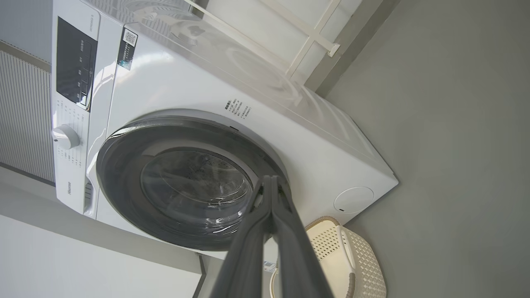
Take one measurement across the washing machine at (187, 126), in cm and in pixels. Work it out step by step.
Real size ≈ 78.2 cm
Opposite edges: (51, 87), (392, 186)
Apparent size = √((392 - 51)² + (186 - 87)²) = 355 px
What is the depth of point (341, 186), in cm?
50.7
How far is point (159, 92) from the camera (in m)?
0.382
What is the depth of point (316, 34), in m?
1.014
